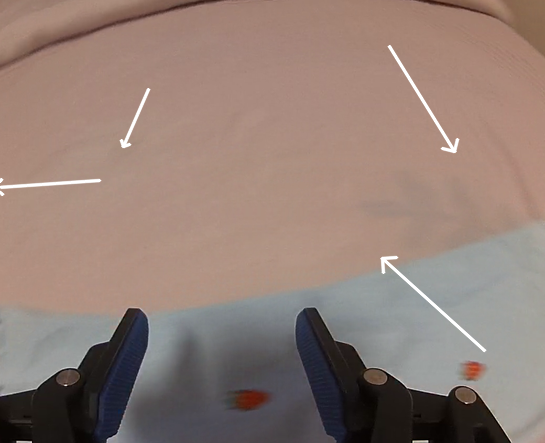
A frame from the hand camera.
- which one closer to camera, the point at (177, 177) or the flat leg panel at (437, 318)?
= flat leg panel at (437, 318)
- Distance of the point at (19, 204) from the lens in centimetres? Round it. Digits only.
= 24
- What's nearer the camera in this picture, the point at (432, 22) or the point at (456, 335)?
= point at (456, 335)
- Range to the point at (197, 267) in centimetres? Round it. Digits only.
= 21
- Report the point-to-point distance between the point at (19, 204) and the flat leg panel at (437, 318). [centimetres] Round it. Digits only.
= 35
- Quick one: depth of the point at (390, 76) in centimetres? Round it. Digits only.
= 31
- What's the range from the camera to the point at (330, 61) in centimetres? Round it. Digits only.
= 32
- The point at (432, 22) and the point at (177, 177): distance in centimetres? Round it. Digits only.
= 46
